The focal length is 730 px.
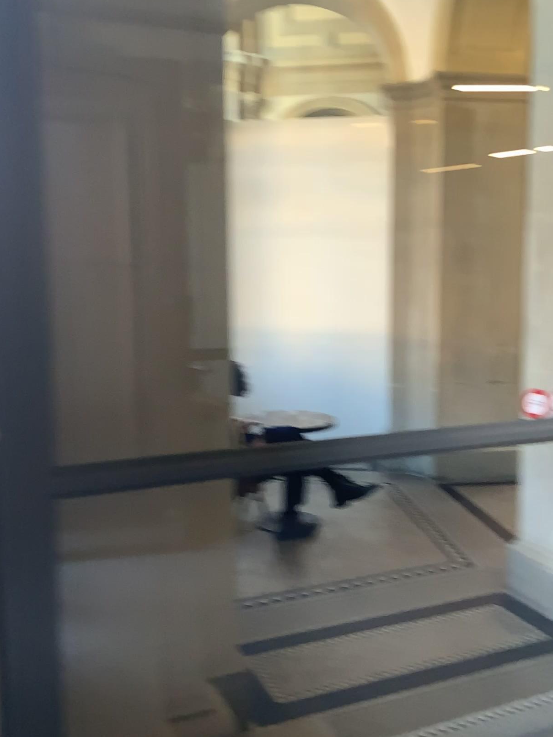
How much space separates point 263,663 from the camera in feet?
10.3

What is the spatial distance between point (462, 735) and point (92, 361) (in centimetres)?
191

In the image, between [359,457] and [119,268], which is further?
[359,457]

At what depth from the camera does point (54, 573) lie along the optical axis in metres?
1.84

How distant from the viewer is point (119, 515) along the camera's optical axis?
215 centimetres

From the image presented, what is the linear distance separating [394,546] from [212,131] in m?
2.97

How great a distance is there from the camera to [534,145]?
355cm

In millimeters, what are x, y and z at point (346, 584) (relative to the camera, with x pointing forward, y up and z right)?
(3957, -1165, 376)

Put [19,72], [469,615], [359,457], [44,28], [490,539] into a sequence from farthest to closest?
[490,539], [469,615], [359,457], [44,28], [19,72]

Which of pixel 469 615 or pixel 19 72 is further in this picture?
pixel 469 615

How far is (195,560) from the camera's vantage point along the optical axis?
2.49 meters

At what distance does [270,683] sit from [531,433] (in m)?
1.50

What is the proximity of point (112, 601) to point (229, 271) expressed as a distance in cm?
114

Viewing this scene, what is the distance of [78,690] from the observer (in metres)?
2.09

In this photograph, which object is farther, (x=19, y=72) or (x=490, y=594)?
(x=490, y=594)

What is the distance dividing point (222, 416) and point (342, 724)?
49.1 inches

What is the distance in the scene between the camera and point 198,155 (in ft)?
7.68

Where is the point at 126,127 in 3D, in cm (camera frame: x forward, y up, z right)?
(201, 67, -42)

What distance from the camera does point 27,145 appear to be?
1720mm

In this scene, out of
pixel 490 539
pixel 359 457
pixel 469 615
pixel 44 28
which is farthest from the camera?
pixel 490 539

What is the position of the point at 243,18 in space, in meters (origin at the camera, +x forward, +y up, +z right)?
(2.50, 1.22, -0.12)

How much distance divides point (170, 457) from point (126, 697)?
2.55ft

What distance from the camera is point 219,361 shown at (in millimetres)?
2545
